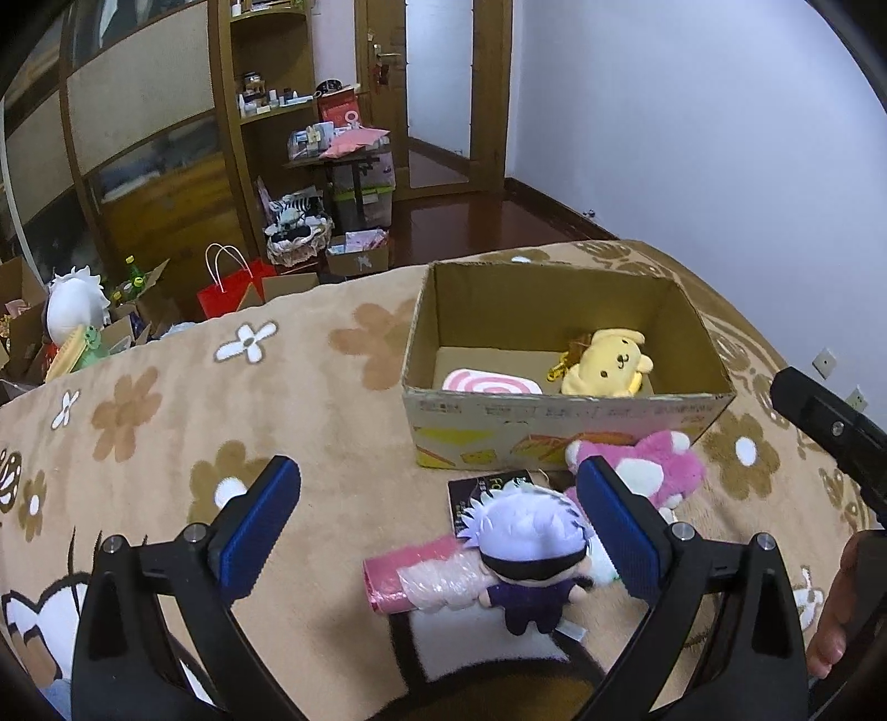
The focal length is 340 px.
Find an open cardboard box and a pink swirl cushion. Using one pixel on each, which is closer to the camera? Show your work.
Open cardboard box: pixel (566, 424), depth ≈ 21.1 cm
Pink swirl cushion: pixel (490, 383), depth ≈ 26.8 cm
Comparison: 21.1 < 26.8
Closer: open cardboard box
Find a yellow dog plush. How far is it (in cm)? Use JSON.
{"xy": [606, 363], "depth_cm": 28.8}
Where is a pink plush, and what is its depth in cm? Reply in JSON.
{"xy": [648, 470], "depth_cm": 20.2}
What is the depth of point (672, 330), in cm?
27.9
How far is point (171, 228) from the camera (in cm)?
100.7
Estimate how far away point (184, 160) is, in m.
0.869
